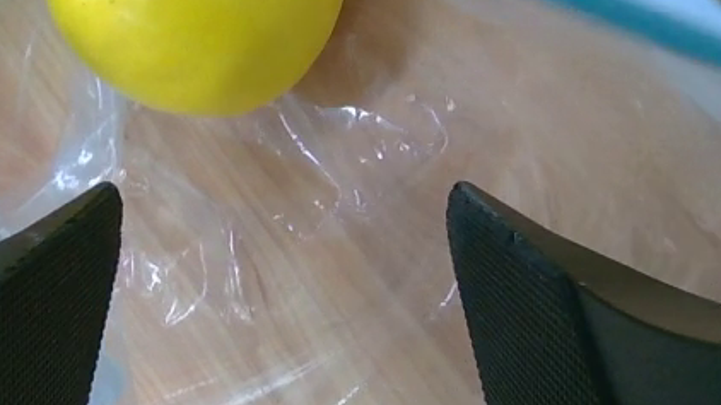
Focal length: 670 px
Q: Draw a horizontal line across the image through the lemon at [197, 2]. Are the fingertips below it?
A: yes
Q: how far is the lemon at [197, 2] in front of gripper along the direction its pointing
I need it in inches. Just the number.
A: 1.4
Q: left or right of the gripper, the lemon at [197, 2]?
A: left
